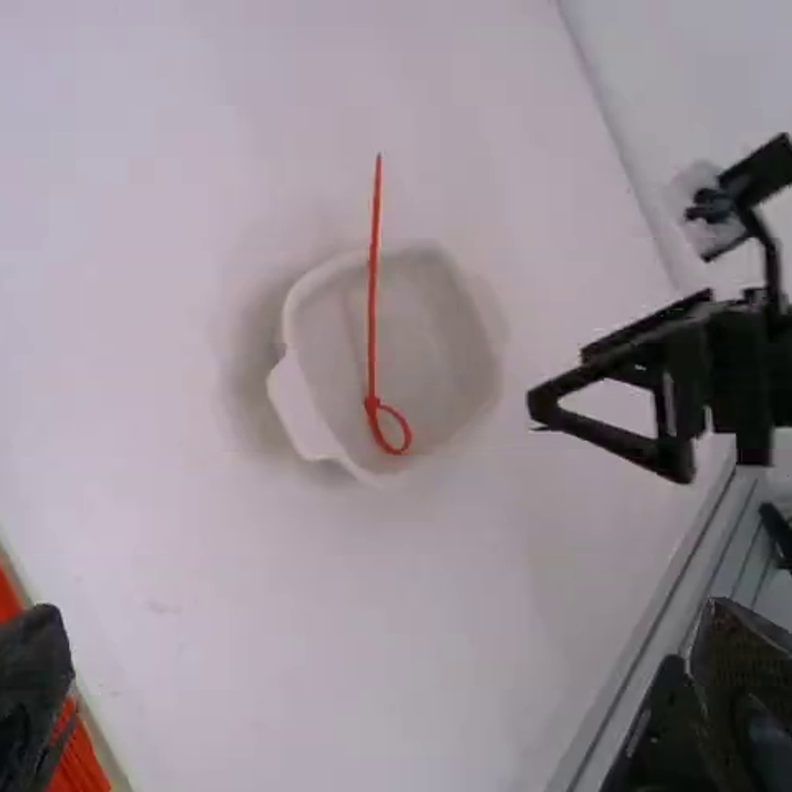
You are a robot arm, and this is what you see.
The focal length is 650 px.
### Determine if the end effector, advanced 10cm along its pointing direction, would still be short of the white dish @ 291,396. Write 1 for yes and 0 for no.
1

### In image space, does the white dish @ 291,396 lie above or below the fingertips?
above

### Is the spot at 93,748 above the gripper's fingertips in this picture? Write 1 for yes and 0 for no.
0

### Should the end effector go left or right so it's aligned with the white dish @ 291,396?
left

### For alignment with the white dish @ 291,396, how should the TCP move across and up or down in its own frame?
left by 4.9cm; down by 8.0cm

